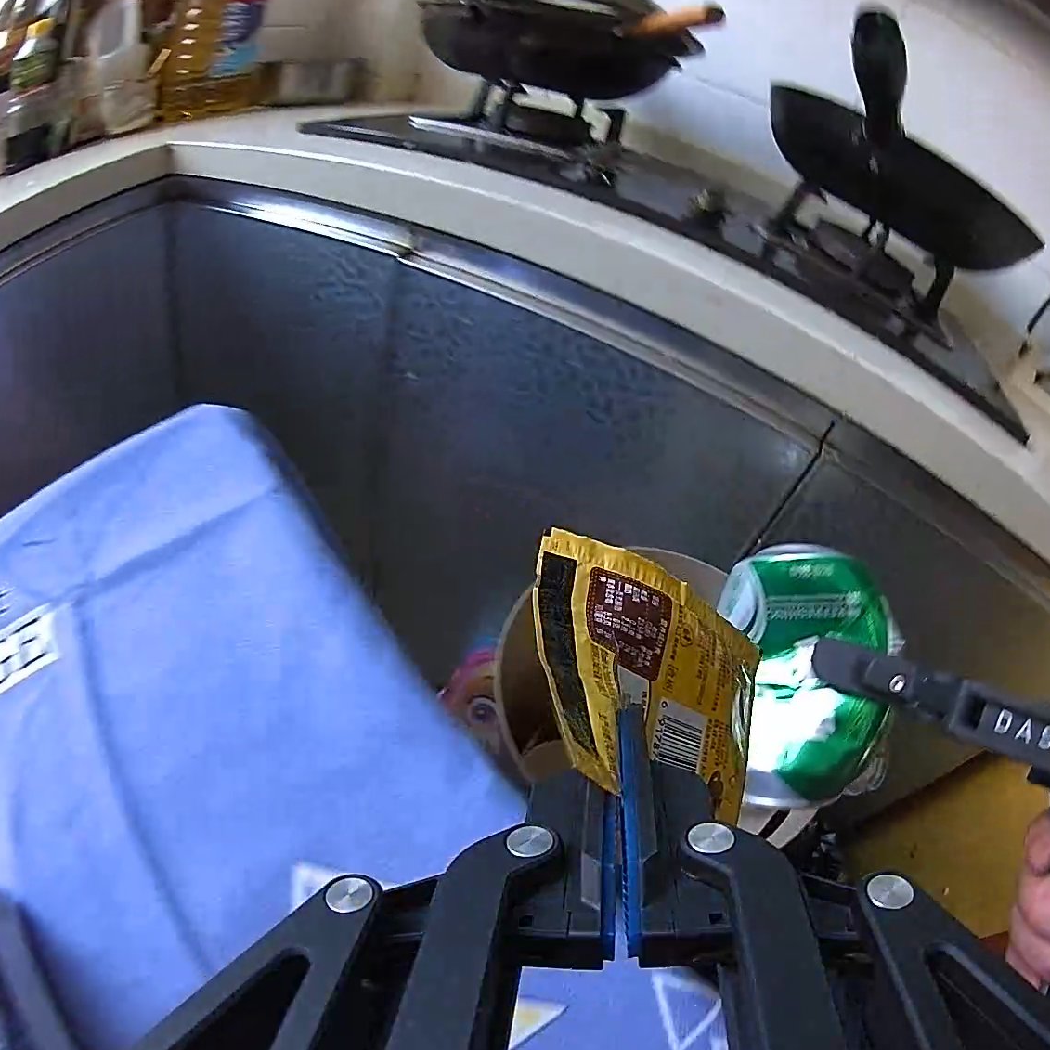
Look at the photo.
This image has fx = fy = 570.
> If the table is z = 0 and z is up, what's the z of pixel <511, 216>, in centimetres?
About 8.1 cm.
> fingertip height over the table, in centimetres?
About 10.7 cm.
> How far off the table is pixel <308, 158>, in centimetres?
About 8.5 cm.
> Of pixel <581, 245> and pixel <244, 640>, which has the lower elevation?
Pixel <244, 640>.
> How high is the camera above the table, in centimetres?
About 22.9 cm.
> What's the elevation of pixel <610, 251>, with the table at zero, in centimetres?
About 8.3 cm.
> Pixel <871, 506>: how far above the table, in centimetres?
About 0.0 cm.
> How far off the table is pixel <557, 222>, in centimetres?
About 8.9 cm.
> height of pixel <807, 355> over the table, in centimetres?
About 8.0 cm.
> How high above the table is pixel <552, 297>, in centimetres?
About 2.3 cm.
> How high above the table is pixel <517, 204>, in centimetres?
About 9.1 cm.
